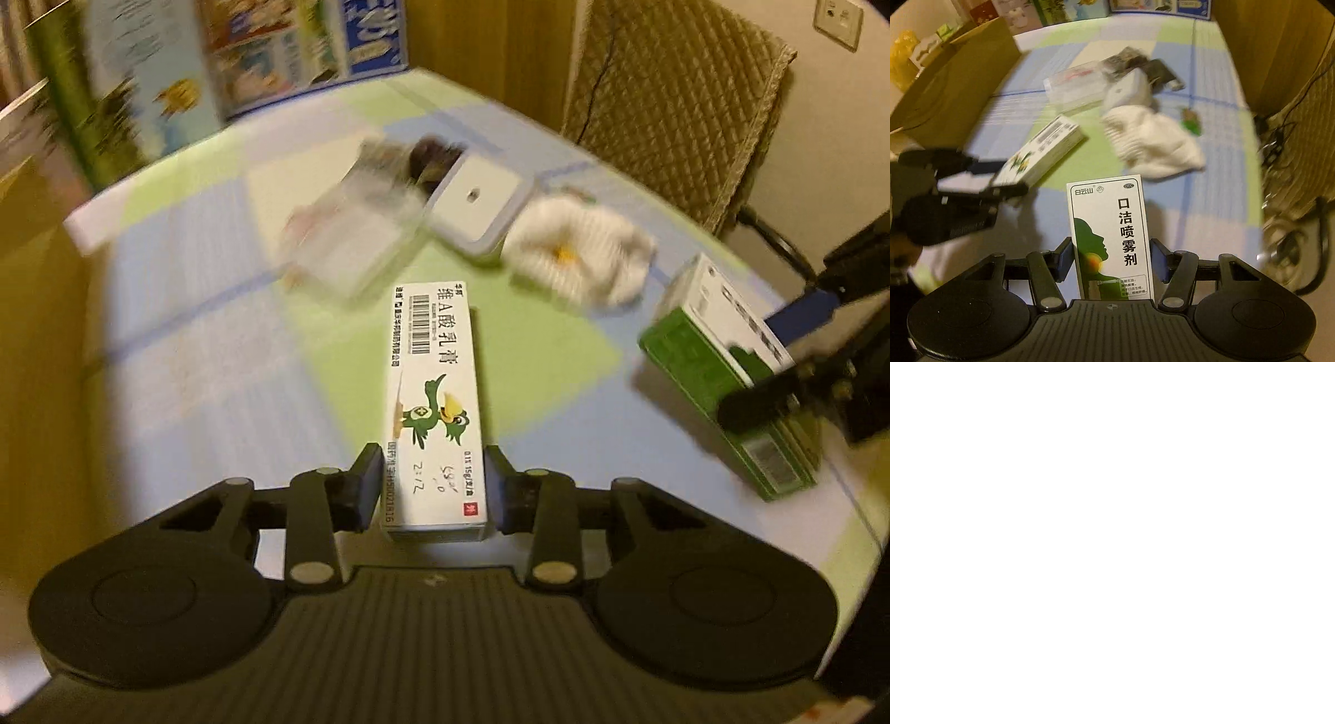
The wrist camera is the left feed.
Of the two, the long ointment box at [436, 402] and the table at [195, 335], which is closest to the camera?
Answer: the long ointment box
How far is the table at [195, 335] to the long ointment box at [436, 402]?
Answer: about 17.5 cm
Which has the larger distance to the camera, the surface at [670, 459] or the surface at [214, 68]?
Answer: the surface at [214, 68]
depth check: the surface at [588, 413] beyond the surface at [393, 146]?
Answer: no
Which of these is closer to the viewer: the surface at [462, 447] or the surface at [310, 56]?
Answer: the surface at [462, 447]
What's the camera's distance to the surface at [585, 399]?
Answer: about 20.2 cm
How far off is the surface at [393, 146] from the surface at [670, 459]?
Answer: about 30.9 cm
